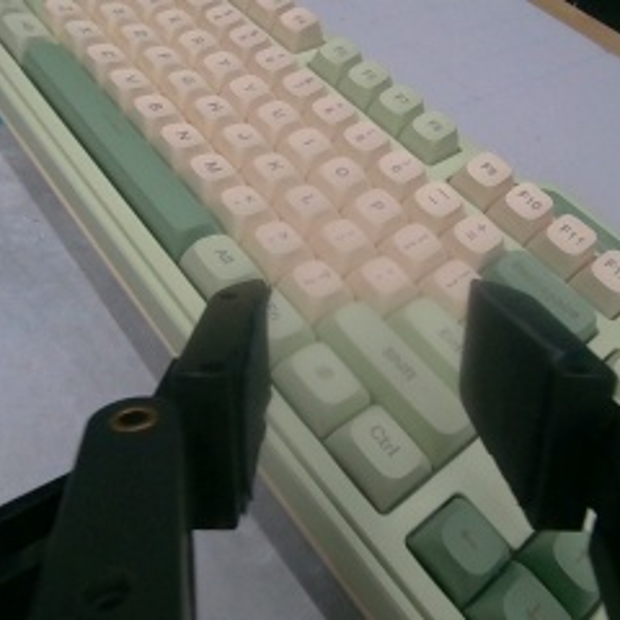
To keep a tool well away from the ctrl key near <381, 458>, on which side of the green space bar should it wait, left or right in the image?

left

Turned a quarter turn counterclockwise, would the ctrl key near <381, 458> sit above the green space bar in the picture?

yes

